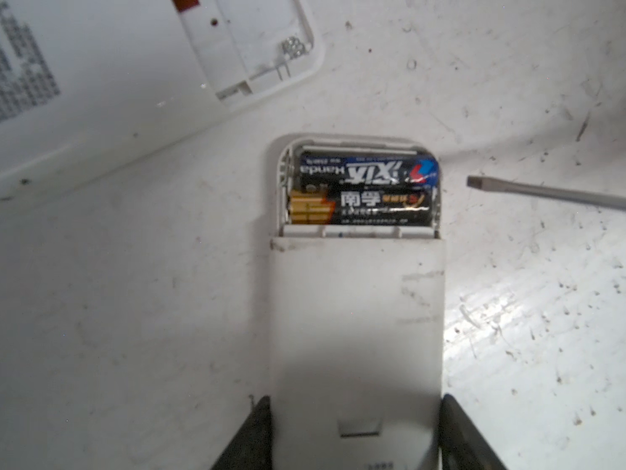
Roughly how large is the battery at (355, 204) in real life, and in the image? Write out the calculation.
Actual size ≈ 4.4 cm
Edges: (288, 203), (432, 206)
Apparent size = √((432 − 288)² + (206 − 203)²) = 144 px
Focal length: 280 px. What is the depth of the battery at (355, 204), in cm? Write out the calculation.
Distance from the camera = focal length × actual size / apparent size = 280 × 4.4 / 144 = 8.6 cm
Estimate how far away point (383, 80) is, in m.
0.096
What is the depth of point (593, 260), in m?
0.105
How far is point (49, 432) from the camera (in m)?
0.094
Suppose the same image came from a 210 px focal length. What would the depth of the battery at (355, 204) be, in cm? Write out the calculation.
Distance from the camera = focal length × actual size / apparent size = 210 × 4.4 / 144 = 6.4 cm
